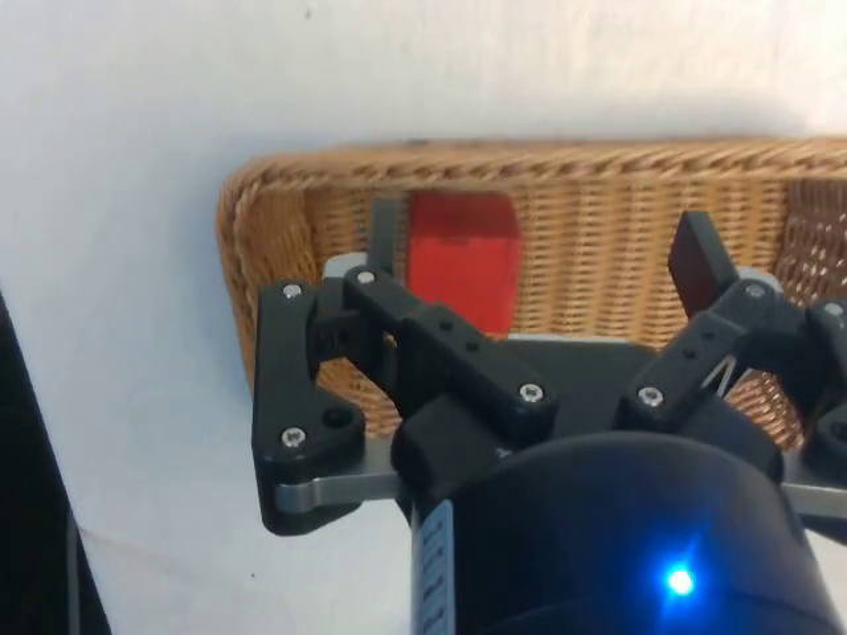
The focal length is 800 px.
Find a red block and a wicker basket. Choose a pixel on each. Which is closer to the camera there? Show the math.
Red block: at (463, 265), depth ≈ 35.4 cm
Wicker basket: at (598, 205), depth ≈ 39.8 cm
Comparison: 35.4 < 39.8
Answer: red block
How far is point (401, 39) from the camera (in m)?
0.364
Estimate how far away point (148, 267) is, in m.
0.440
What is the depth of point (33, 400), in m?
0.512
